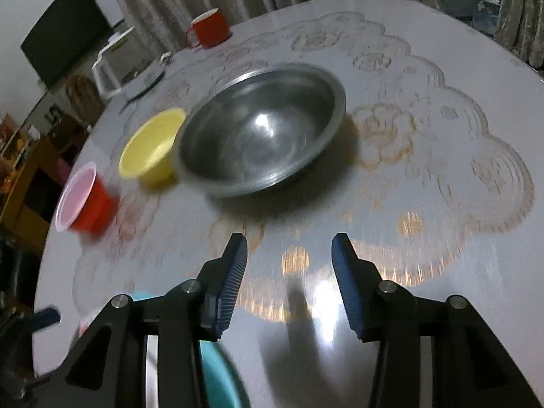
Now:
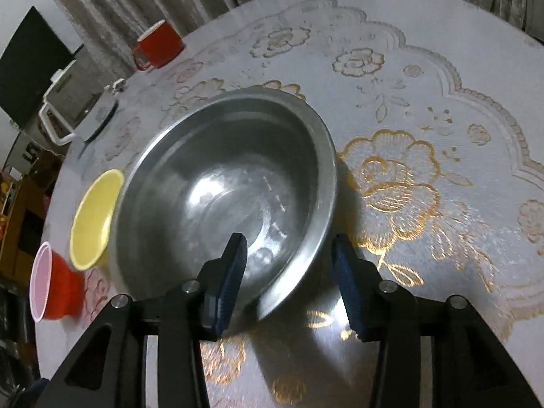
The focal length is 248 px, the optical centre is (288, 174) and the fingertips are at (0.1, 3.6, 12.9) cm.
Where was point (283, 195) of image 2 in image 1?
[308, 135]
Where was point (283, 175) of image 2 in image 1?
[310, 122]
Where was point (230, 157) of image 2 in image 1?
[274, 107]
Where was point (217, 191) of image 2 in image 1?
[260, 129]
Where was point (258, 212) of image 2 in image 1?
[289, 143]
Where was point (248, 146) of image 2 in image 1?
[288, 101]
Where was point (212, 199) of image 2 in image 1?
[255, 134]
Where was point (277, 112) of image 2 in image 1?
[314, 81]
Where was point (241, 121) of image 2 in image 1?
[287, 84]
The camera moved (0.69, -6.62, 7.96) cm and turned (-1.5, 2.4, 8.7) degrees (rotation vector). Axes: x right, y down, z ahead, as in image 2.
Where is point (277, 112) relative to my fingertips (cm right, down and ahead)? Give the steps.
Match in image 1: (314, 81)
Lens distortion: too large to triangulate
Depth by eye ≈ 16.0 cm
Right of the camera = (x − centre x) × depth ÷ focal length = (277 − 288) × 16.0 ÷ 248 = -0.7 cm
Down from the camera = (y − centre y) × depth ÷ focal length = (112 − 174) × 16.0 ÷ 248 = -4.0 cm
From the fingertips = (right, down, depth) − fingertips = (-0.7, -4.0, 16.0) − (0.1, 3.6, 12.9) = (-0.8, -7.6, 3.1) cm
Between the fingers? no
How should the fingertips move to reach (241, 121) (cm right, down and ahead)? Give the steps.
Match in image 1: (287, 84)
Lens distortion: too large to triangulate
Depth by eye ≈ 18.0 cm
Right of the camera = (x − centre x) × depth ÷ focal length = (241 − 288) × 18.0 ÷ 248 = -3.4 cm
Down from the camera = (y − centre y) × depth ÷ focal length = (121 − 174) × 18.0 ÷ 248 = -3.8 cm
From the fingertips = (right, down, depth) − fingertips = (-3.4, -3.8, 18.0) − (0.1, 3.6, 12.9) = (-3.5, -7.4, 5.1) cm
Between the fingers? no
